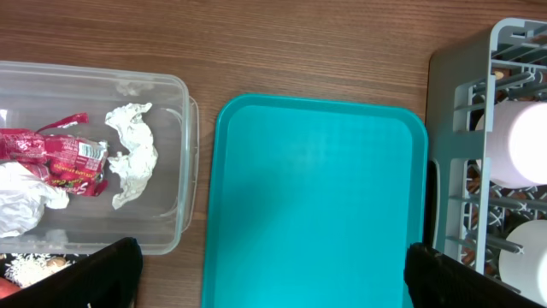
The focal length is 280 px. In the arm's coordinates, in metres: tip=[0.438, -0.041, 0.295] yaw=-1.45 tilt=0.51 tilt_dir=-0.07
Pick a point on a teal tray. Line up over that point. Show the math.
Teal tray: pixel (318, 178)
Going straight down, the gripper lands at: (251, 188)
Error right in the picture ≈ 0.096 m
Error up in the picture ≈ 0.014 m
Picture right, in the arm's axes = (cos(yaw), sin(yaw)) = (cos(-1.45), sin(-1.45)) = (0.121, -0.993)
Picture up, in the arm's axes = (-sin(yaw), cos(yaw)) = (0.993, 0.121)
Move = error right * picture right + error up * picture up = 0.096 * (0.121, -0.993) + 0.014 * (0.993, 0.121) = (0.026, -0.094) m
Goal = tip + move = (0.438, -0.041) + (0.026, -0.094) = (0.464, -0.135) m
Distance to move = sqrt(0.026^2 + (-0.094)^2) = 0.098 m
Lined up before the move (within 0.02 m)? 0.098 >= 0.02, so no
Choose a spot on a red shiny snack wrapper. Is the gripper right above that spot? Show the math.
Red shiny snack wrapper: pixel (63, 158)
Going straight down, the gripper lands at: (251, 188)
Error right in the picture ≈ -0.238 m
Error up in the picture ≈ 0.038 m
Picture right, in the arm's axes = (cos(yaw), sin(yaw)) = (cos(-1.45), sin(-1.45)) = (0.121, -0.993)
Picture up, in the arm's axes = (-sin(yaw), cos(yaw)) = (0.993, 0.121)
Move = error right * picture right + error up * picture up = -0.238 * (0.121, -0.993) + 0.038 * (0.993, 0.121) = (0.009, 0.241) m
Goal = tip + move = (0.438, -0.041) + (0.009, 0.241) = (0.447, 0.200) m
Distance to move = sqrt(0.009^2 + 0.241^2) = 0.241 m
Lined up (within 0.02 m)? 0.241 >= 0.02, so no
